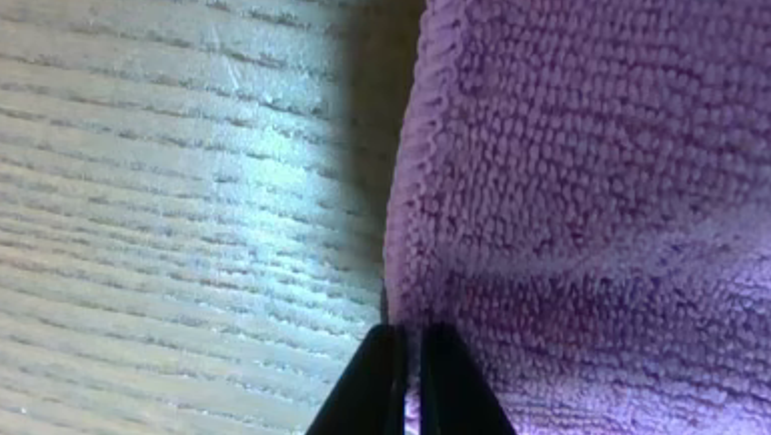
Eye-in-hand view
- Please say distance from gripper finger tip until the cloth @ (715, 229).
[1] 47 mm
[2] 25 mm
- [1] 47 mm
